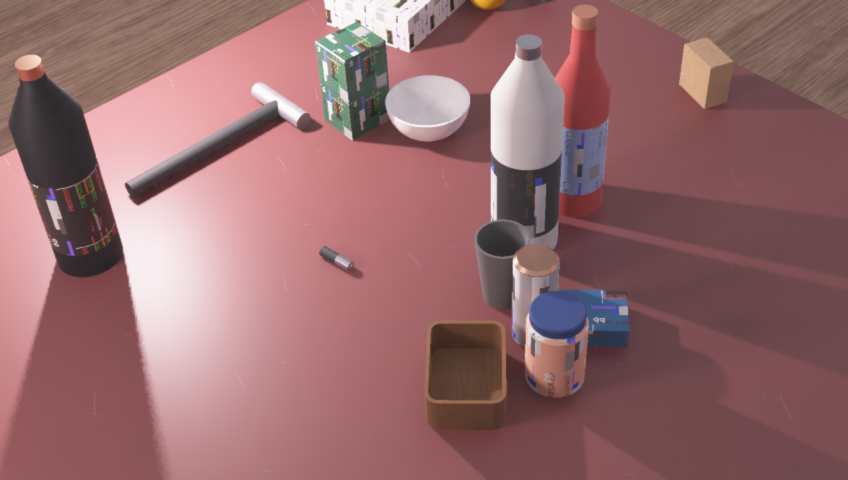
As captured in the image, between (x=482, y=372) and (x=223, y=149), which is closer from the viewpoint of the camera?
(x=482, y=372)

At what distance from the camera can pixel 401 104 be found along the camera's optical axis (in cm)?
177.9

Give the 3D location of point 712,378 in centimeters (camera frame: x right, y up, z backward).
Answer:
(33.9, -16.3, -141.2)

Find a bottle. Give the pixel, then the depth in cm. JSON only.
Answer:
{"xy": [583, 119], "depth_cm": 150.7}

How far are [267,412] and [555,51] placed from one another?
0.807 metres

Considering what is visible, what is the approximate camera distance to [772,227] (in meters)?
1.592

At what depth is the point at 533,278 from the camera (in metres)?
1.366

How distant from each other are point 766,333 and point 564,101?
376 millimetres

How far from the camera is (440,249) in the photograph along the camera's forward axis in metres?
1.588

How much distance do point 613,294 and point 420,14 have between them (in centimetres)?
64.6

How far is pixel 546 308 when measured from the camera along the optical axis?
1.345m

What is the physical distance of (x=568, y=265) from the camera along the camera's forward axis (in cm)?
155.7

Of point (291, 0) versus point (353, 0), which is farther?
point (291, 0)

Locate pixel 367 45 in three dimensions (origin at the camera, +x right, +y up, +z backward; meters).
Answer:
(-0.079, 0.273, -1.687)

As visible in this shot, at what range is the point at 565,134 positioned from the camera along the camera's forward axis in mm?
1530

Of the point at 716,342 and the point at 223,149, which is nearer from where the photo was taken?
the point at 716,342

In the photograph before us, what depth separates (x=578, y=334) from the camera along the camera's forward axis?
1336 millimetres

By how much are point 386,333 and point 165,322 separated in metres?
0.281
